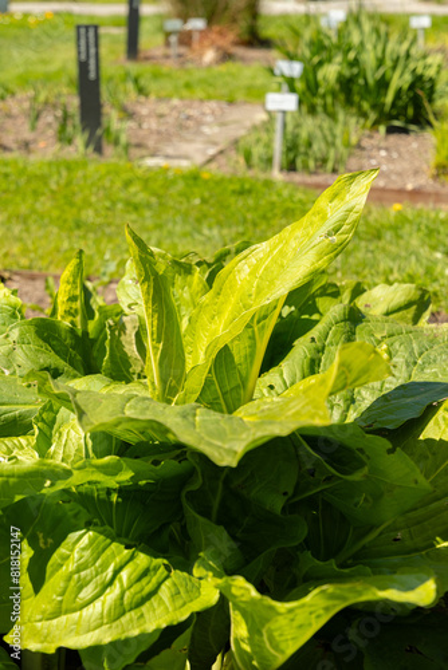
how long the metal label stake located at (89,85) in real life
About 0.52 m.

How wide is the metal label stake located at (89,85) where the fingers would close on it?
About 0.08 m.

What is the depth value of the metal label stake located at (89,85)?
Roughly 4.87 m from the viewpoint.

